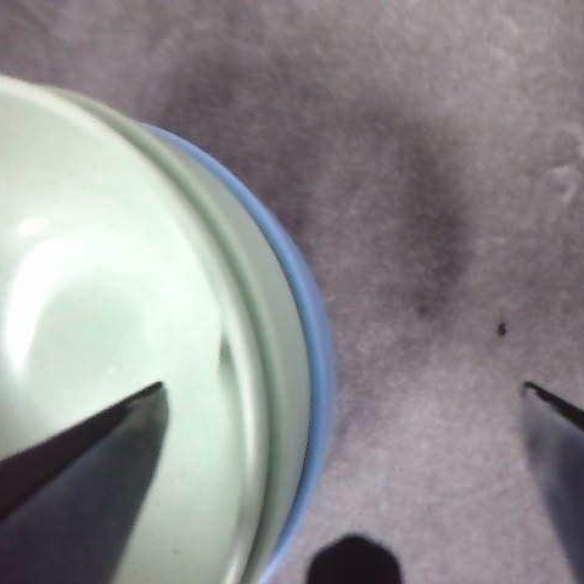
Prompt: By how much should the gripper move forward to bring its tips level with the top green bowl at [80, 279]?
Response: around 4.4 cm

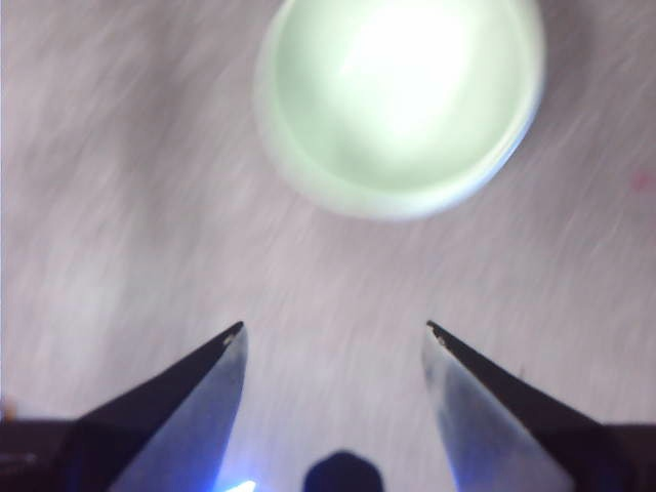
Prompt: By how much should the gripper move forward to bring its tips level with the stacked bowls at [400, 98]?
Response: around 20.6 cm

